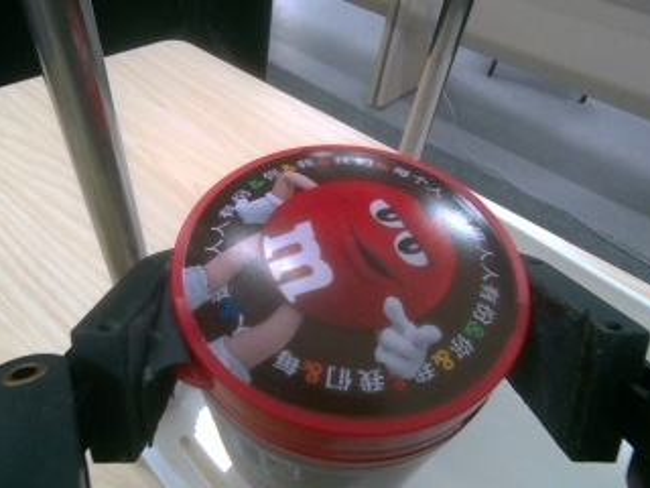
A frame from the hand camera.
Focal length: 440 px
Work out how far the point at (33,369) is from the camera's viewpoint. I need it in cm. About 6.1 cm from the camera.
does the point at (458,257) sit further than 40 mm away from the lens yep
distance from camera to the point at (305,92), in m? About 1.652 m.
